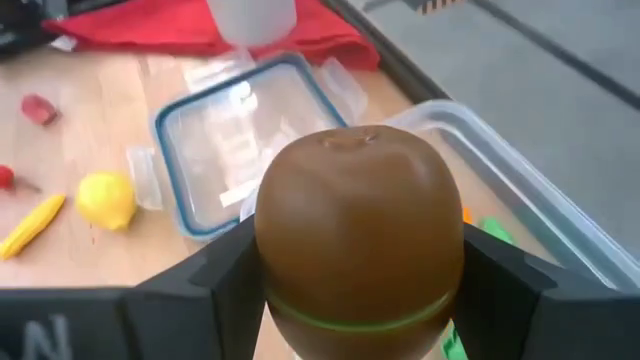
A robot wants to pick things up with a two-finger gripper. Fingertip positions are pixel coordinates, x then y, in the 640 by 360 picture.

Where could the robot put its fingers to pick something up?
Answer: [[125, 164], [131, 239]]

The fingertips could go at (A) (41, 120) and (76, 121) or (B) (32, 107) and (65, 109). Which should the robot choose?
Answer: B

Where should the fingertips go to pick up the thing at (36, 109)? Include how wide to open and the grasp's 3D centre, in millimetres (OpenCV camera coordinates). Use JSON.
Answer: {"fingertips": [[28, 138], [54, 90]], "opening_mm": 71, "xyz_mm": [-313, -74, 364]}

